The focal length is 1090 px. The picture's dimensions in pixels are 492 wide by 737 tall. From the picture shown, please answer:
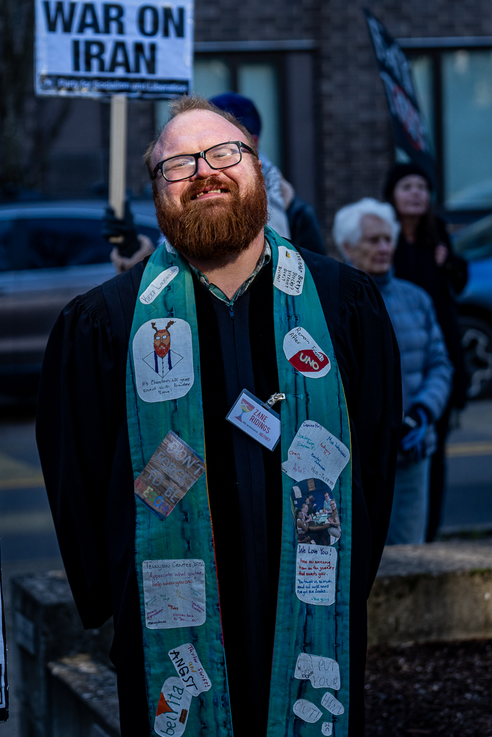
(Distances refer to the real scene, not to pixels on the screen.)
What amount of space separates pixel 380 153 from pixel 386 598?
1255 cm

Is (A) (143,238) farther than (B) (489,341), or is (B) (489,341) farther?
(B) (489,341)

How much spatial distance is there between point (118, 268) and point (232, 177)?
1872 millimetres

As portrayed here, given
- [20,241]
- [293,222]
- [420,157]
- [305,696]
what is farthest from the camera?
[20,241]

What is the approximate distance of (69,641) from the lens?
350cm

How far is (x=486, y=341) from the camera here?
420 inches

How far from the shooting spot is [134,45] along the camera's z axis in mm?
4463

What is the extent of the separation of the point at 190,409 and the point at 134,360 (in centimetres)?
16

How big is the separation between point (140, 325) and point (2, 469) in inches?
246

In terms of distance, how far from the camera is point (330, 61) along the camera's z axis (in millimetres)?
15357

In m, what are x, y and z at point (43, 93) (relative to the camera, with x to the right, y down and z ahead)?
(-0.82, -1.12, 4.39)

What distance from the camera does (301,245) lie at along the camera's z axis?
13.1 ft

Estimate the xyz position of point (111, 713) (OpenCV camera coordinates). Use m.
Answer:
(-0.37, 0.94, 2.97)

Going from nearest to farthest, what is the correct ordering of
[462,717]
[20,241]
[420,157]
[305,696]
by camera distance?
[305,696] → [462,717] → [420,157] → [20,241]

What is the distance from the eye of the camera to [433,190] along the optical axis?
222 inches

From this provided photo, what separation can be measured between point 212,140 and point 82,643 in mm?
1862

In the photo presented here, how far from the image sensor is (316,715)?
90.9 inches

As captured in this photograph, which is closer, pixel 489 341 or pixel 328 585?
pixel 328 585

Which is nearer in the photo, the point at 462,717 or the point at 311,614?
the point at 311,614

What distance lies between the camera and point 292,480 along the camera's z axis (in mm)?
2305

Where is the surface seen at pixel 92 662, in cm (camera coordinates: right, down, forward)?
(-49, 93, 344)

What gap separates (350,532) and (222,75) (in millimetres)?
13982

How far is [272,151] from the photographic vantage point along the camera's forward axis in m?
15.8
